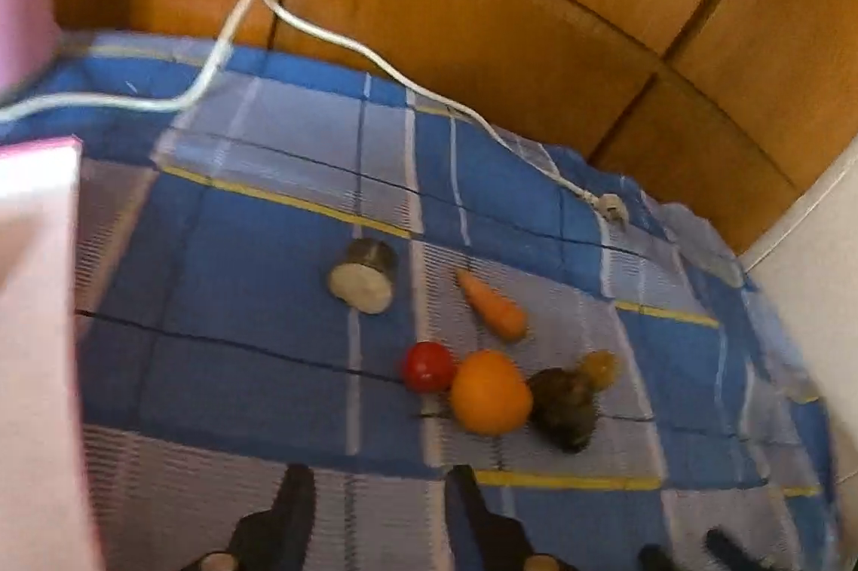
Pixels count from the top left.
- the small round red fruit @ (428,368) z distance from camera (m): 0.217
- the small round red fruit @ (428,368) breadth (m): 0.025
